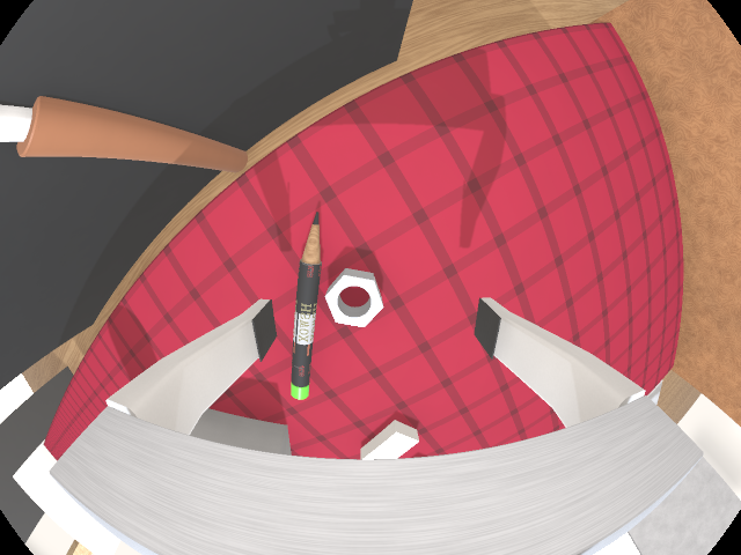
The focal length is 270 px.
Forward distance along the gripper's pointing direction, fingertips to the point at (419, 130)? Tell me briefly.
Answer:
Looks like 4.7 cm.
Which way should the end effector shift to line up with the block, left or right? Tell me briefly.
Answer:
Easy: right.
In gripper-forward terms, how far away is the nut from the tips? Tell me briefly.
Answer:
About 3.7 cm along the axis.
From the hand camera, give the block's vertical offset from the gripper centerline. Tell me briefly.
Answer:
A correction of 13.7 cm down.
